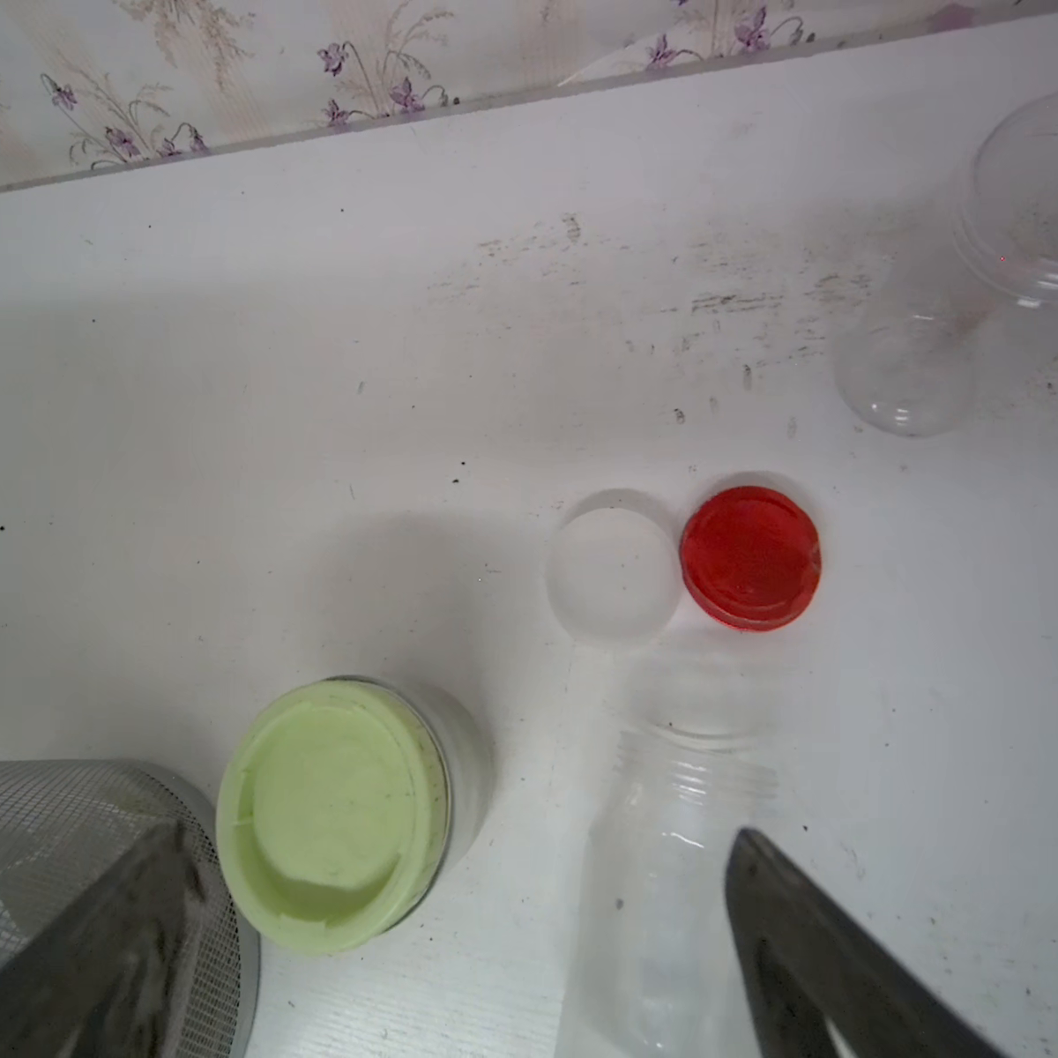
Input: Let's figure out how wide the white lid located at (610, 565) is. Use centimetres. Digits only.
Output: 7
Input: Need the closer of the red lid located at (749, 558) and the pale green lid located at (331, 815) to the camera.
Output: pale green lid
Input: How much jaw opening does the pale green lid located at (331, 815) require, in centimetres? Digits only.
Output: 8
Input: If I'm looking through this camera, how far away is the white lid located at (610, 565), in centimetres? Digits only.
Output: 30
